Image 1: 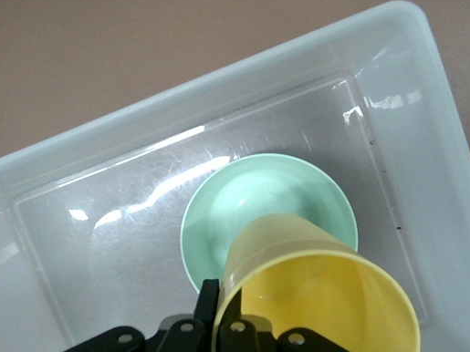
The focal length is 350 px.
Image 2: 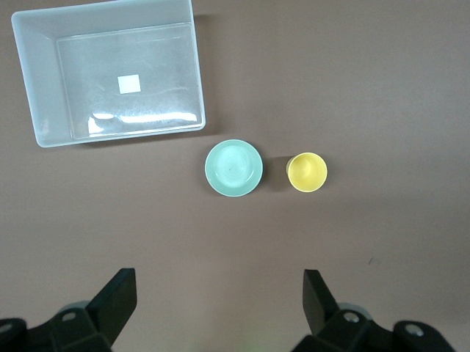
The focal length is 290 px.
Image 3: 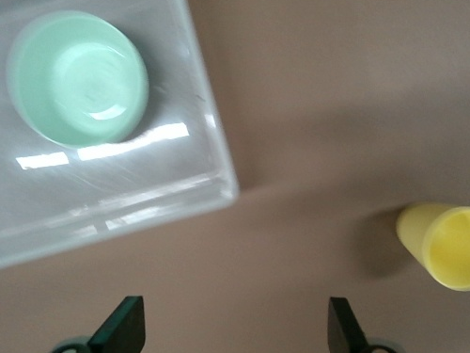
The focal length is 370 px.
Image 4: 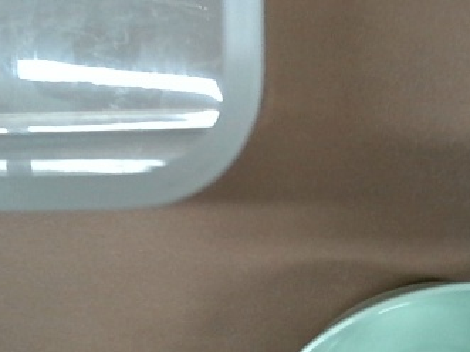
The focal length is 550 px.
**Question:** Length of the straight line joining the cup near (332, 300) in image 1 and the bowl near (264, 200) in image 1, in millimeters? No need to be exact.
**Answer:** 101

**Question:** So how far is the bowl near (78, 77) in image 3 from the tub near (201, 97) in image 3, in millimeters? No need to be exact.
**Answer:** 126

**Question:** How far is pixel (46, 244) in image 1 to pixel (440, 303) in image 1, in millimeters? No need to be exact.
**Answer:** 329

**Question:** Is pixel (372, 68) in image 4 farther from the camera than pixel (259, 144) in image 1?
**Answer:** no

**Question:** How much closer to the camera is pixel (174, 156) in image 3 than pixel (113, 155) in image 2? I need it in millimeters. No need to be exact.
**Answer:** 240

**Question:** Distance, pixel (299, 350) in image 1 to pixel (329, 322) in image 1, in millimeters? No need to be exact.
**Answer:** 100

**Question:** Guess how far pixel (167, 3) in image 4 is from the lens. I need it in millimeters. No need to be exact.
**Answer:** 162

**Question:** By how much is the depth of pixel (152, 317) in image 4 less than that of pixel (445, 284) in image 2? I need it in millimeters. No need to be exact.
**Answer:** 502

